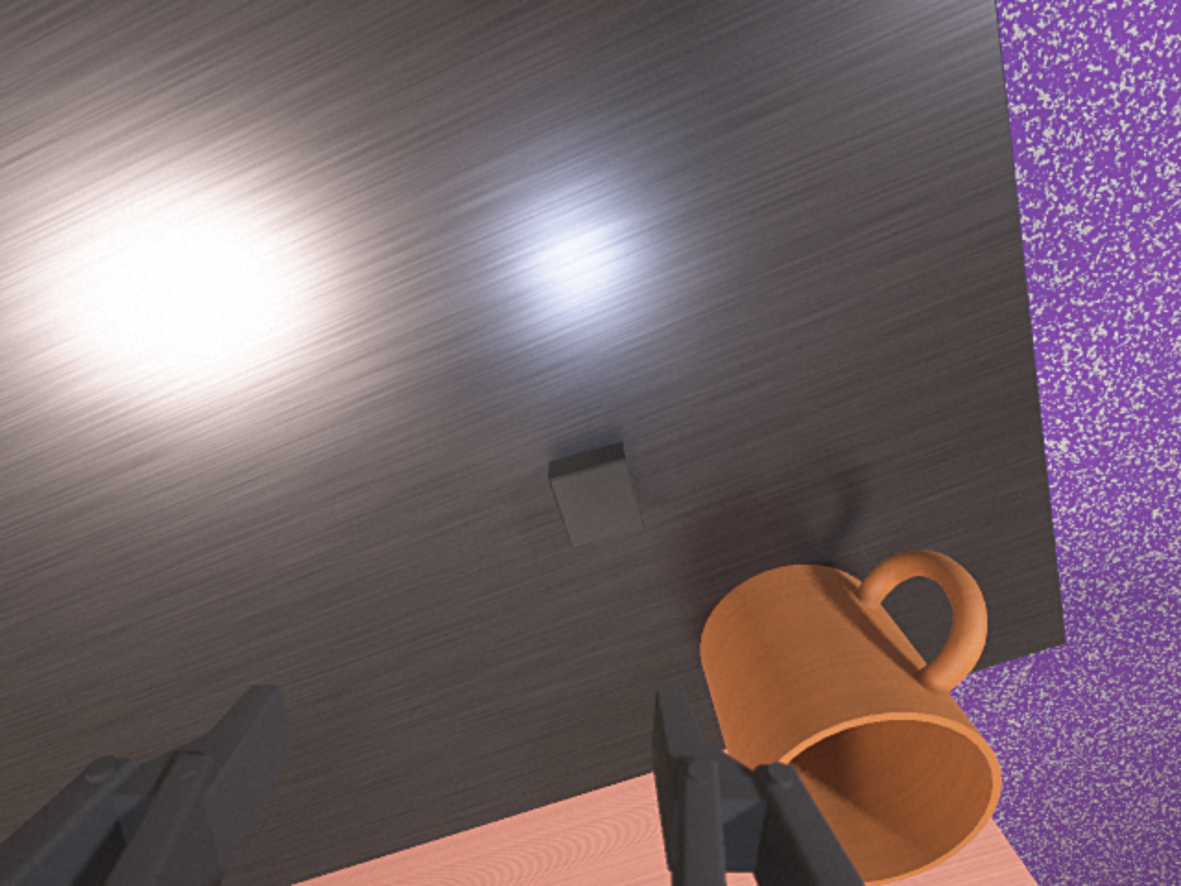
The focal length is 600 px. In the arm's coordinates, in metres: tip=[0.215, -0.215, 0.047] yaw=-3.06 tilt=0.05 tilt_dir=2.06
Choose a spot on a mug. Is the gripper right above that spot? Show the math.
Mug: pixel (847, 670)
Going straight down, the gripper lands at: (513, 491)
Gap right in the image ≈ 0.118 m
Gap up in the image ≈ -0.034 m
Image right, in the arm's axes = (cos(yaw), sin(yaw)) = (cos(-3.06), sin(-3.06)) = (-0.997, -0.082)
Image up, in the arm's axes = (-sin(yaw), cos(yaw)) = (0.082, -0.997)
Move = gap right × image right + gap up × image up = 0.118 × (-0.997, -0.082) + (-0.034) × (0.082, -0.997) = (-0.120, 0.024) m
Target = tip + move = (0.215, -0.215) + (-0.120, 0.024) = (0.095, -0.191) m
Length of the move = √((-0.120)² + 0.024²) = 0.122 m
Lined up (within 0.02 m)? 0.122 ≥ 0.02, so no
